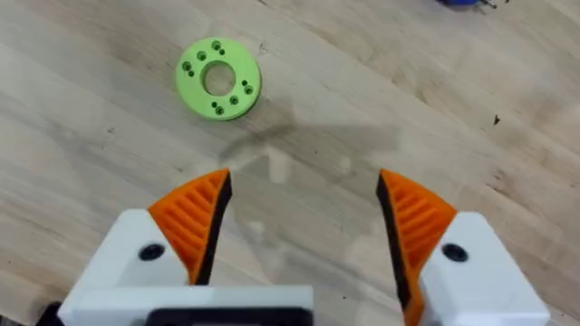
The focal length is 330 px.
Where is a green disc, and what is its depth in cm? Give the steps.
Position in the image: (214, 50)
Edges: (176, 79), (260, 79)
Apparent span = 260 - 176 = 84 px
Actual span ≈ 8.8 cm
Distance from the camera = focal length × actual span / apparent span = 330 × 8.8 / 84 = 34.6 cm
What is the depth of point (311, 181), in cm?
38.8
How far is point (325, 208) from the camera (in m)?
0.392
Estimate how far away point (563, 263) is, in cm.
42.2
